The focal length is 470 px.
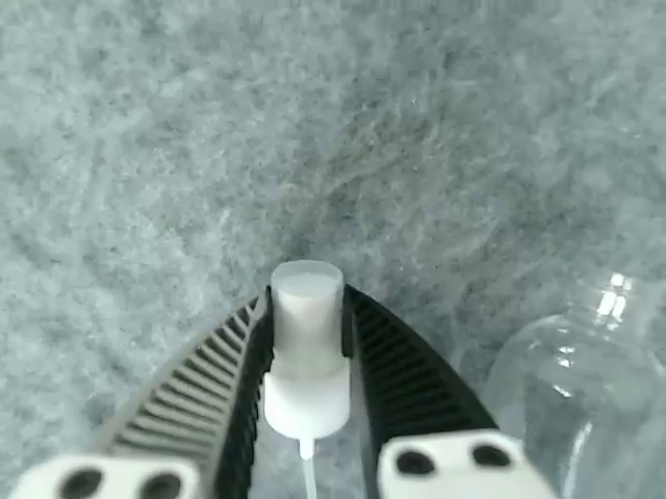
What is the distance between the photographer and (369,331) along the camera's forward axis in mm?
112

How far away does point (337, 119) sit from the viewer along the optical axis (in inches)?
4.96

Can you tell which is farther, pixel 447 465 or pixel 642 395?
pixel 642 395

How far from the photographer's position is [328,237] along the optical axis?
0.431 ft

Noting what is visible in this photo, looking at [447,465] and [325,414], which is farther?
[325,414]

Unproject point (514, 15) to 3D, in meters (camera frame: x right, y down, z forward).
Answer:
(0.047, -0.062, 0.122)

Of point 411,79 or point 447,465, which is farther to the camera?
point 411,79

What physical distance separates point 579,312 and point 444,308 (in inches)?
1.49

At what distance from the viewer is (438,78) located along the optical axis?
0.12 metres

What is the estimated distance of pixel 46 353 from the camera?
138 millimetres

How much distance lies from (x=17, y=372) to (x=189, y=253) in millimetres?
64

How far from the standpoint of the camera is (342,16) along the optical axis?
12.2 centimetres

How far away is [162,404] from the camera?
3.52 inches

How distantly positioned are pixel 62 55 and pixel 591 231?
5.91 inches

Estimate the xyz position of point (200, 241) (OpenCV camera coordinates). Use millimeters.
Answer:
(-37, -3, 132)

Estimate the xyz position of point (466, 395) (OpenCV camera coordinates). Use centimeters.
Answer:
(2.6, 2.7, 9.0)

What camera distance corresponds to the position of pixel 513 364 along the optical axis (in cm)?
13.7

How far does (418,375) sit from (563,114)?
81 millimetres

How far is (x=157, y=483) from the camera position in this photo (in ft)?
0.23

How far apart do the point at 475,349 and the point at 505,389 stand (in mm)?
15

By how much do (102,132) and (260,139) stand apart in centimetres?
4.3
